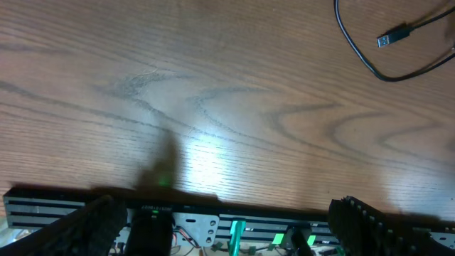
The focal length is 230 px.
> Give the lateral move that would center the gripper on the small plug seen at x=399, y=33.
228mm right.
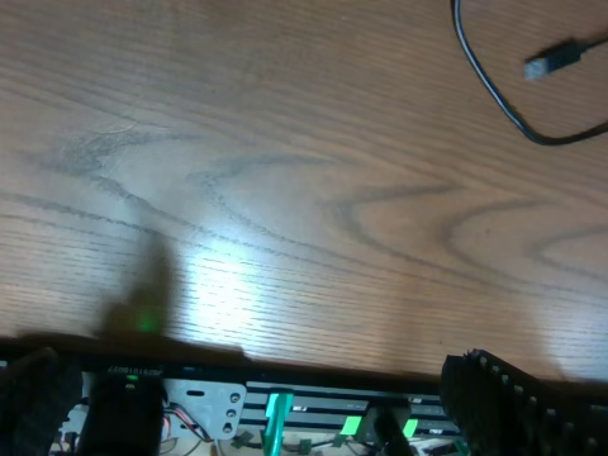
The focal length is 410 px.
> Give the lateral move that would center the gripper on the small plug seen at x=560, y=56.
223mm right.
